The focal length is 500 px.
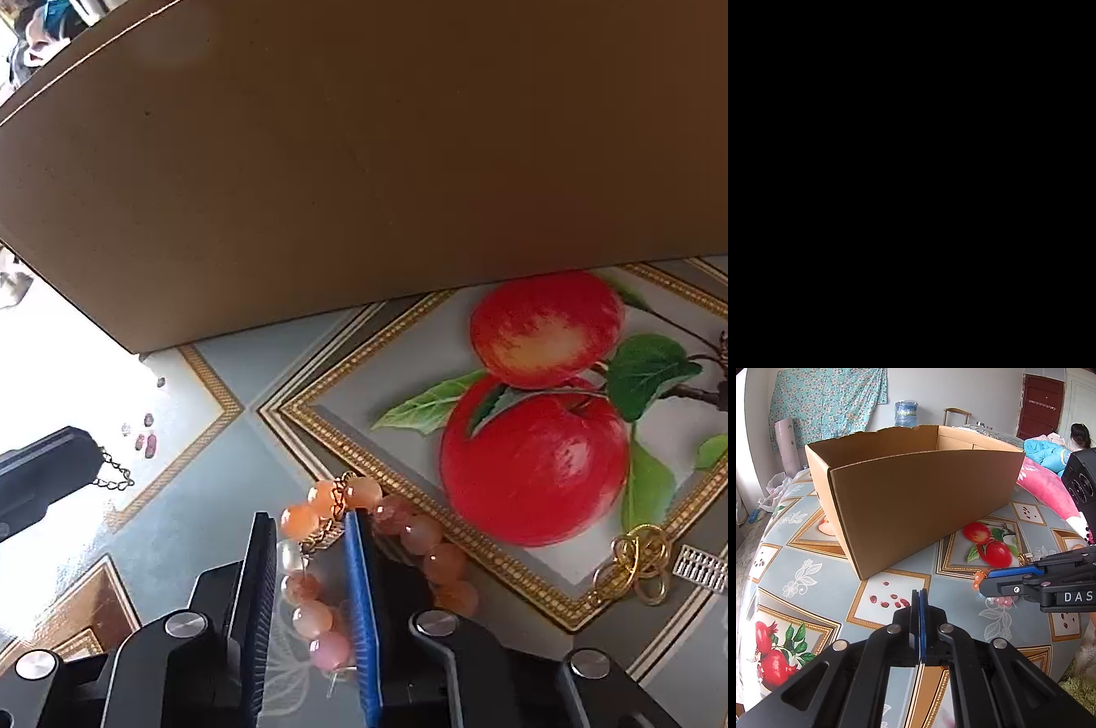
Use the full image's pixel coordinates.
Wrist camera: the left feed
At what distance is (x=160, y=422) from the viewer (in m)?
0.172

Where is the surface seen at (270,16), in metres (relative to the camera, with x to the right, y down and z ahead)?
(-0.017, -0.070, 0.081)

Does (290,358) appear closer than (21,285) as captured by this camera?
Yes

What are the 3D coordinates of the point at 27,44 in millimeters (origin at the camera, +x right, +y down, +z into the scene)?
(-1286, -1339, 1344)

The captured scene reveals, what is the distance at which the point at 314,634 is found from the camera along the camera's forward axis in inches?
4.16

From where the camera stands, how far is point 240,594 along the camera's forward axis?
8.2 cm

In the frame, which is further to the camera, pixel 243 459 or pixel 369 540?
pixel 243 459

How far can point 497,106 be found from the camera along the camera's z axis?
0.099 m

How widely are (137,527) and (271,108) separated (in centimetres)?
13.6

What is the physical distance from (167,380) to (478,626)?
0.150 meters

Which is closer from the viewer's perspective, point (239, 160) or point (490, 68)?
point (490, 68)

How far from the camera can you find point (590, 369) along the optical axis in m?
0.128

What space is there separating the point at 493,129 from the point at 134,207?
3.83 inches

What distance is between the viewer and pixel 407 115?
103mm

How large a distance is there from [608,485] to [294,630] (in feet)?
0.290

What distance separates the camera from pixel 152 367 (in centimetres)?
19.1

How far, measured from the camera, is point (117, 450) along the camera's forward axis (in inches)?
6.82
